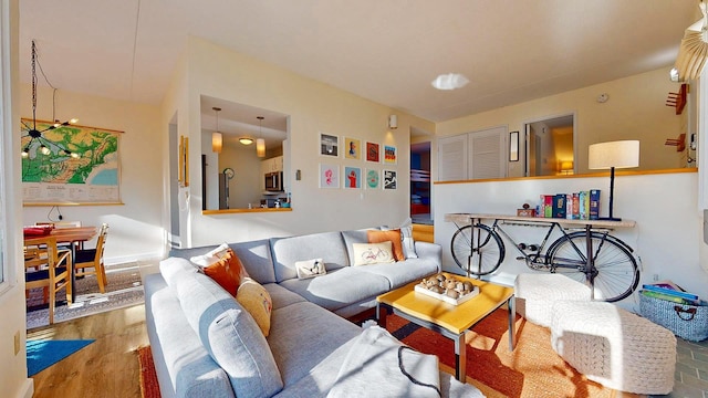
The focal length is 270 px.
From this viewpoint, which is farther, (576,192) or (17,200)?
(576,192)

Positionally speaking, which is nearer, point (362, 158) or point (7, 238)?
point (7, 238)

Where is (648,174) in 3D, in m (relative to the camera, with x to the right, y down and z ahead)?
(2.92, -0.25, 2.72)

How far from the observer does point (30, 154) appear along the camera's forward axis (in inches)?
165

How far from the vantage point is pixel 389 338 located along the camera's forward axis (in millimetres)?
1255

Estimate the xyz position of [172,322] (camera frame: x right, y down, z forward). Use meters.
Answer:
(-0.94, 0.64, 1.42)

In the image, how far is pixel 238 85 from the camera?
11.1ft

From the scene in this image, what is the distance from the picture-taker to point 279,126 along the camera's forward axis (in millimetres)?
4730

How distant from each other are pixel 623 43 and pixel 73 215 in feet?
26.5

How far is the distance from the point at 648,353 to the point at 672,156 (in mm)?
3675

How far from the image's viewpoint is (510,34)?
2.98 m

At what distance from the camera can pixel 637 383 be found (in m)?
1.65

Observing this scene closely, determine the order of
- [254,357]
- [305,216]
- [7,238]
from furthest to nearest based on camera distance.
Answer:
[305,216] → [7,238] → [254,357]

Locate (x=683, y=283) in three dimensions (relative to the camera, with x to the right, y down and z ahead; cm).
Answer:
(310, 80, 259)

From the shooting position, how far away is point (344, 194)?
4.59 meters

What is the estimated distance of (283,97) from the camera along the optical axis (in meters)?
3.82

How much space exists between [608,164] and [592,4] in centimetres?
147

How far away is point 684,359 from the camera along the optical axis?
200 cm

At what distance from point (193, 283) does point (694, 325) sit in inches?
146

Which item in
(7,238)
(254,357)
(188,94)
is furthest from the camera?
(188,94)

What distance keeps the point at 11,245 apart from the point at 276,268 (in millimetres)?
1643

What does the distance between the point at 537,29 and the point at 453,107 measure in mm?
2399
